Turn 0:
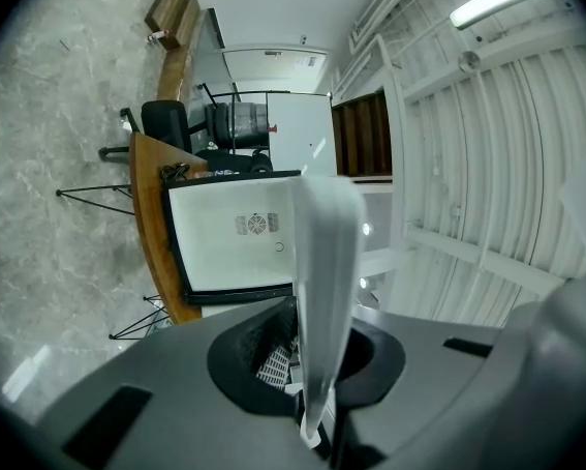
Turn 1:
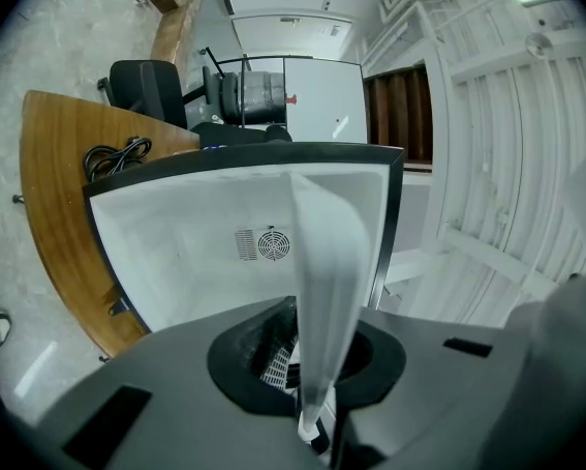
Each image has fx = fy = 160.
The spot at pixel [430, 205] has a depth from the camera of 1.27 metres.
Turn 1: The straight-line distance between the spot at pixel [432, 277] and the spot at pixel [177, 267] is 2.22 metres.
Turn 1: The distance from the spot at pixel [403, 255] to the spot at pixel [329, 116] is 1.65 metres.
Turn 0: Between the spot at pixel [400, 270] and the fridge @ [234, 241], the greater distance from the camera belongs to the spot at pixel [400, 270].
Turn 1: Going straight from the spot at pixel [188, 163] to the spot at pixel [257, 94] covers 2.13 metres.
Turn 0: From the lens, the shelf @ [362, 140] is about 1.92 metres away.
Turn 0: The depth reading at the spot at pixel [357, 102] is 1.76 metres.
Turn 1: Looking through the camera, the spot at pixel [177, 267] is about 0.34 metres away.
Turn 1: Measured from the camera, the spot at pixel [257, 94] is 1.46 metres away.
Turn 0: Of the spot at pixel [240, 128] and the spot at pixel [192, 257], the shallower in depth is the spot at pixel [192, 257].
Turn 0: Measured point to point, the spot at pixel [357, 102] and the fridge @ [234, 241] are 2.59 metres apart.
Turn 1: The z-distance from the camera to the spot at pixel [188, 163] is 0.12 metres.
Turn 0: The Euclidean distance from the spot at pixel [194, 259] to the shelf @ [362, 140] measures 2.45 metres.
